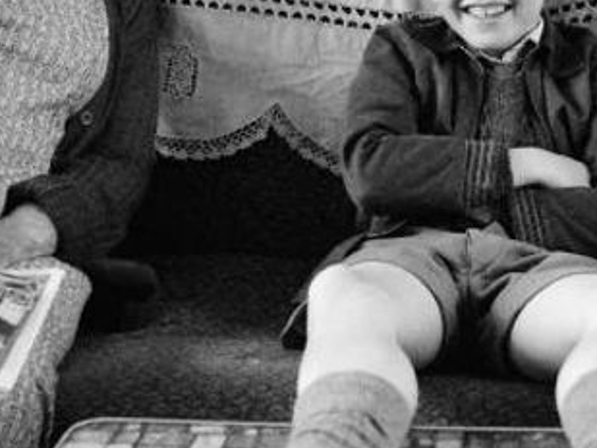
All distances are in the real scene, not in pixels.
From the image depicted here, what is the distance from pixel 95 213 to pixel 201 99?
1.07 feet

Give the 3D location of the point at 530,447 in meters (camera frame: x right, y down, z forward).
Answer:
(0.20, 0.19, 1.42)

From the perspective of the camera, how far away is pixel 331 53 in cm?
220

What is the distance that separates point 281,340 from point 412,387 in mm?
449

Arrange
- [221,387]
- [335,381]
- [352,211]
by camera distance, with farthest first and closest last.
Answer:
[352,211] > [221,387] > [335,381]

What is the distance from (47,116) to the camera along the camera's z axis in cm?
203

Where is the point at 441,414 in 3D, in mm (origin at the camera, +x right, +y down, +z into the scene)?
(146, 194, 1666)

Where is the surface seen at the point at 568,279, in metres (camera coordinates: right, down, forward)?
(0.29, 0.06, 1.73)

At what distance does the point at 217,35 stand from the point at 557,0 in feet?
1.52

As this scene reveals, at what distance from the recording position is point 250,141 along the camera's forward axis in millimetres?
2220

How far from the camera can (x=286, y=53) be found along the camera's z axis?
2.22 metres

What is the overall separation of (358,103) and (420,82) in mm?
83

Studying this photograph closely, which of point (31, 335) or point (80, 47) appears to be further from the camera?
point (80, 47)

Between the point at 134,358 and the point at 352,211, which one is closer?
the point at 134,358

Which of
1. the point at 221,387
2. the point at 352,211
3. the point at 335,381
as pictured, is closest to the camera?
the point at 335,381

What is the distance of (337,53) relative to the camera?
7.22 ft

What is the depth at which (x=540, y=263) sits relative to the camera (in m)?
1.81

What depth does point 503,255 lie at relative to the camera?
71.8 inches

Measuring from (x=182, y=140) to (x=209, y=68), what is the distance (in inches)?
4.1

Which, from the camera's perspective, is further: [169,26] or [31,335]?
[169,26]

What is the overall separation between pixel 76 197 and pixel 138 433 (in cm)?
57

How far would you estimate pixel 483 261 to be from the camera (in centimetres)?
183

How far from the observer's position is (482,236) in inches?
73.3
